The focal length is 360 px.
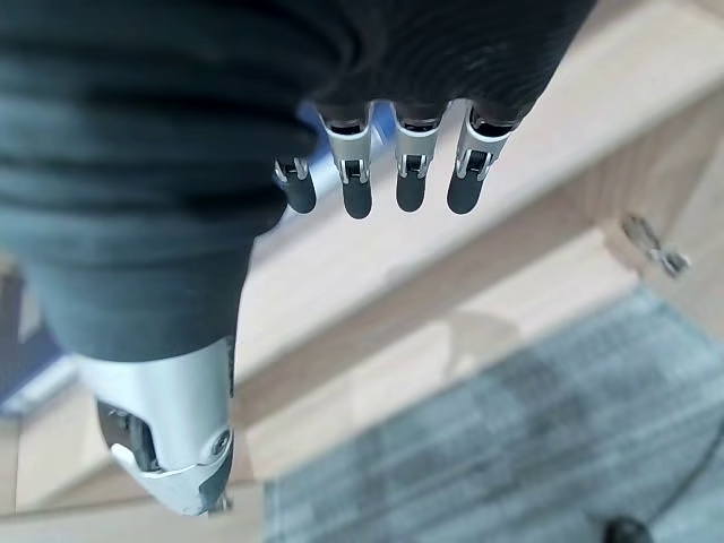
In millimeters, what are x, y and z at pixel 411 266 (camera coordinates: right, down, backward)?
(55, -19, -295)

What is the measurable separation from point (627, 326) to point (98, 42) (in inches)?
28.79

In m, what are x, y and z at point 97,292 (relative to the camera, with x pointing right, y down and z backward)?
(-0.045, 0.001, -0.066)

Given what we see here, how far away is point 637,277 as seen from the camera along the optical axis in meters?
0.54

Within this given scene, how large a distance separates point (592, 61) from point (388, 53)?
32.1 cm

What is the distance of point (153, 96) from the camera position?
0.05m

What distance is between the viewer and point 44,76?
4.2 centimetres

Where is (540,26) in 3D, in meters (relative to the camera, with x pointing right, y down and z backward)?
(0.034, -0.046, -0.062)

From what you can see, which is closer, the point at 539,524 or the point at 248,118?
the point at 248,118

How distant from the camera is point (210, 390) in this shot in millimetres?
99

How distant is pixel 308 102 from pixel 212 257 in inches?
1.37

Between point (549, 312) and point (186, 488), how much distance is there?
598mm

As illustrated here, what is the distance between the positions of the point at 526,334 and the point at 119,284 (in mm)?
625

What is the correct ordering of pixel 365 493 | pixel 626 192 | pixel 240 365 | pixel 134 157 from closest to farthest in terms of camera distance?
pixel 134 157, pixel 240 365, pixel 626 192, pixel 365 493

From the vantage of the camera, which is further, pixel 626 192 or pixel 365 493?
pixel 365 493

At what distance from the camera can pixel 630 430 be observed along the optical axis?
54.1 cm

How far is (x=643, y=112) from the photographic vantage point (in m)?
0.25

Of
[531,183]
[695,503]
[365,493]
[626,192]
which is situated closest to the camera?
[531,183]

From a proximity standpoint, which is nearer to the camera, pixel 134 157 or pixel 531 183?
pixel 134 157

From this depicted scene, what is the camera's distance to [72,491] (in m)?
0.40

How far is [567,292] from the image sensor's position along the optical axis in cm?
57.7

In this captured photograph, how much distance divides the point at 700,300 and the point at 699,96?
323 mm

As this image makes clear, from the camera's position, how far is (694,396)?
51.9cm
